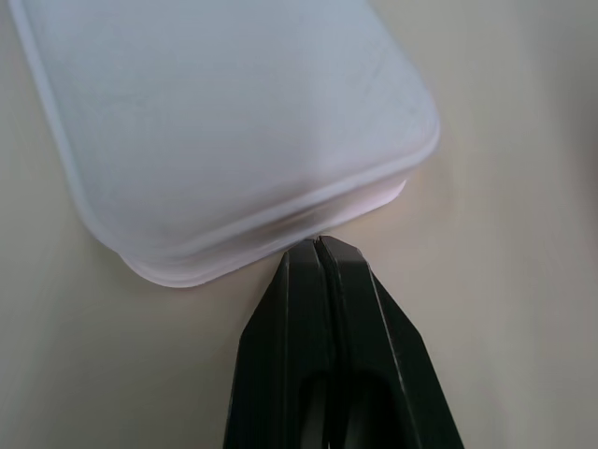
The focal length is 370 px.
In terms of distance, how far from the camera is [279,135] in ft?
0.28

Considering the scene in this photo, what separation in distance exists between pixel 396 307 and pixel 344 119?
0.155 ft

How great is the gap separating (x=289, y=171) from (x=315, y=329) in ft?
0.12

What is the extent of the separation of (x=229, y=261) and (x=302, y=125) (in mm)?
36

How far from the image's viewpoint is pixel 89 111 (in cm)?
8.2

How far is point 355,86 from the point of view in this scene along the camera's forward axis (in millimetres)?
94

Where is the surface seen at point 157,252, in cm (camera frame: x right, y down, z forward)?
(-2.8, 0.6, 7.5)

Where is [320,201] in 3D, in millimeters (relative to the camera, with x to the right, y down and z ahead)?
(6, -5, 85)

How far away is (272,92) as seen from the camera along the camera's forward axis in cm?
9.0

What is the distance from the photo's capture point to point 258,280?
0.286 ft

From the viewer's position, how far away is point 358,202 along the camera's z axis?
96 mm

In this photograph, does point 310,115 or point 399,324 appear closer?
point 399,324

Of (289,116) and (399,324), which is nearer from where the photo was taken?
(399,324)

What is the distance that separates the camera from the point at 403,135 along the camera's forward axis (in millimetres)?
93

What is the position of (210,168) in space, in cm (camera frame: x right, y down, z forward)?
(-1.8, -1.2, 8.1)

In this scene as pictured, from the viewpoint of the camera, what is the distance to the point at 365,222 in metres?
0.10

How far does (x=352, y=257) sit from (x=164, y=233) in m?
0.04

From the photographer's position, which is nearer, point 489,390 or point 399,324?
point 399,324

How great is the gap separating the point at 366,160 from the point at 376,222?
2.0 cm

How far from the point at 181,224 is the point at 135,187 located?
1.3 cm

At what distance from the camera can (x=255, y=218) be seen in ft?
0.27
